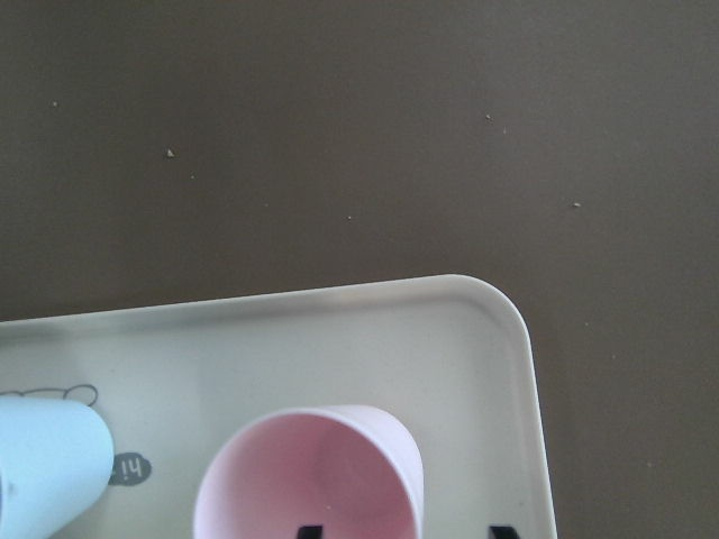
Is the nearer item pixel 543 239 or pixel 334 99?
pixel 543 239

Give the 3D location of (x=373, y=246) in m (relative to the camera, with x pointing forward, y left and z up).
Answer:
(0.262, -0.006, 0.011)

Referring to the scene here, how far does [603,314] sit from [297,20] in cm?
22.1

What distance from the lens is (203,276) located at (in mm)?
272

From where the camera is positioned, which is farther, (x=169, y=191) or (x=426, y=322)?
(x=169, y=191)

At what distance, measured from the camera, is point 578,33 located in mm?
263

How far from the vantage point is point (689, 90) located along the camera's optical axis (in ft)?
0.827

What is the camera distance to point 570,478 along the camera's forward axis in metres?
0.235

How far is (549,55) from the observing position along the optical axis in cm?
26.4

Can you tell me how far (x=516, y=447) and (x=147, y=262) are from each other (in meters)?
0.207

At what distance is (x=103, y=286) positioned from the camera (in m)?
0.279

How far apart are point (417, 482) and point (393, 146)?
0.165 m

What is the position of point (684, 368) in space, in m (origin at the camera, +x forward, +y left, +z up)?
(0.235, -0.147, -0.046)

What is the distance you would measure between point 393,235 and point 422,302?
37 millimetres

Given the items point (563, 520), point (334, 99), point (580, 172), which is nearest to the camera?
point (563, 520)

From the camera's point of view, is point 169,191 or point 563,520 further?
point 169,191

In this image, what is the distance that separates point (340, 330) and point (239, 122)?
0.126 meters

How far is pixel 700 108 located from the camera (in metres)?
0.250

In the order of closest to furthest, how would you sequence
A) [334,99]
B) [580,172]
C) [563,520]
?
[563,520] → [580,172] → [334,99]

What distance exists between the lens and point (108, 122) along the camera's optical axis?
29.2 centimetres

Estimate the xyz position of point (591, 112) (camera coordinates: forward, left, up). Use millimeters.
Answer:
(257, -114, 77)

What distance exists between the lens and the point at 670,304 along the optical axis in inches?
9.43

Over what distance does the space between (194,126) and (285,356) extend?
13.6 centimetres
